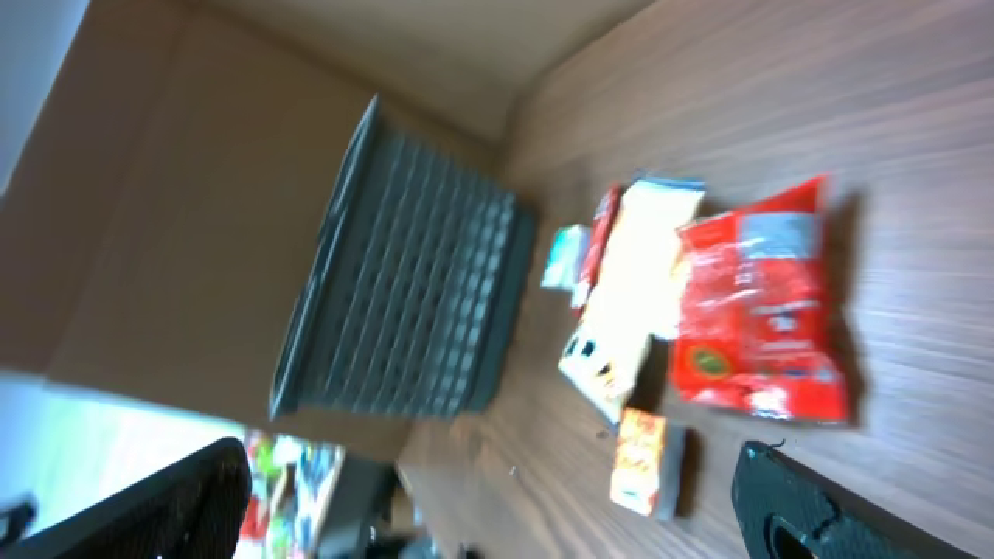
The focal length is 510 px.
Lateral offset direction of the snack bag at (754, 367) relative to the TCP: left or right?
Right, judging by the image.
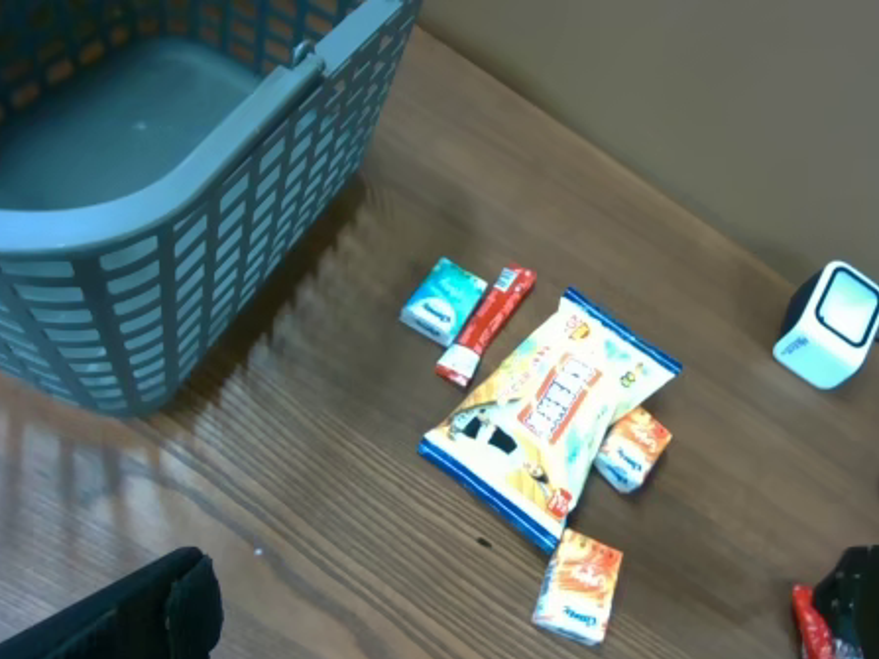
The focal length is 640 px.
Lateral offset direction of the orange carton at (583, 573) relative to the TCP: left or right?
Right, judging by the image.
